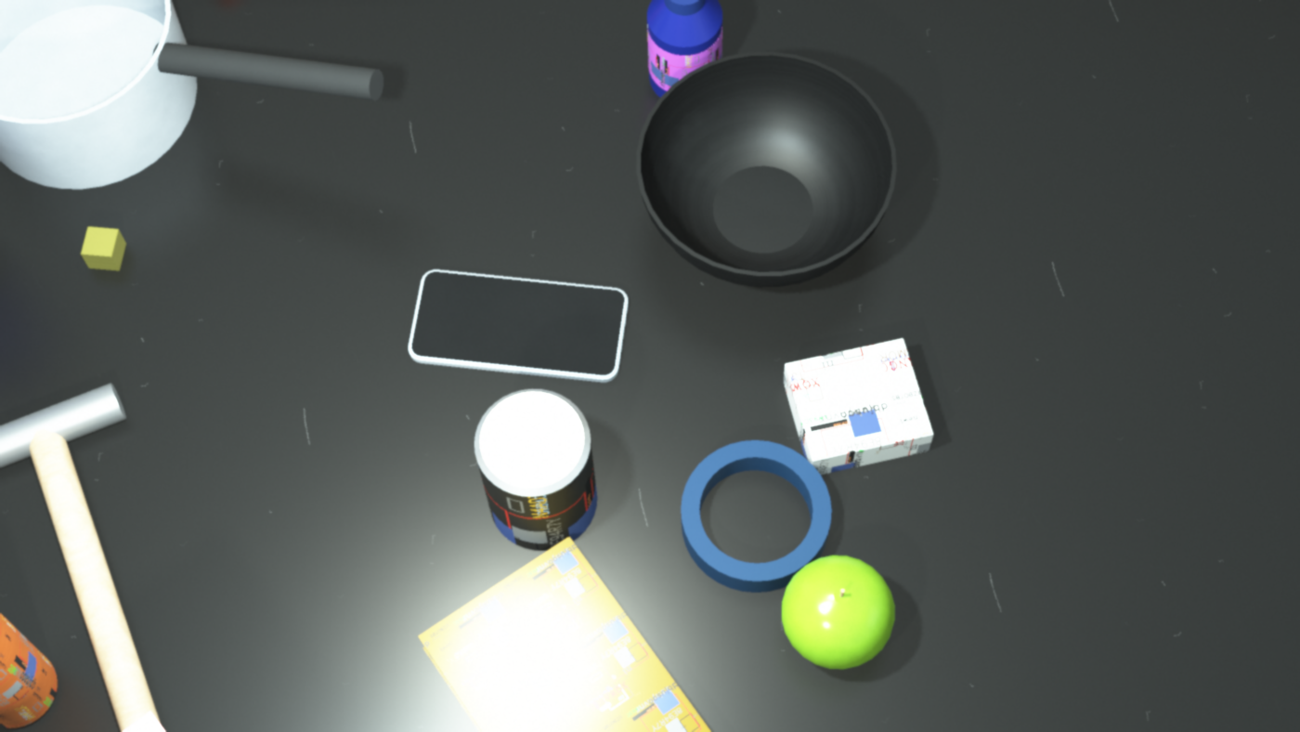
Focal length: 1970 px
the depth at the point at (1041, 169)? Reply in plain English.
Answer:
Approximately 1.45 m.
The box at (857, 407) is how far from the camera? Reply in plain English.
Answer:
Its depth is about 1.34 m.
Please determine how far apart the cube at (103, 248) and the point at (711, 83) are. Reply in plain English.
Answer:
The distance is about 0.45 m.
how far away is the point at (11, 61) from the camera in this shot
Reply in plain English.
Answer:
The point at (11, 61) sits about 1.50 m away.
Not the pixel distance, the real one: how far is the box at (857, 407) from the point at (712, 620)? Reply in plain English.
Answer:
~0.18 m
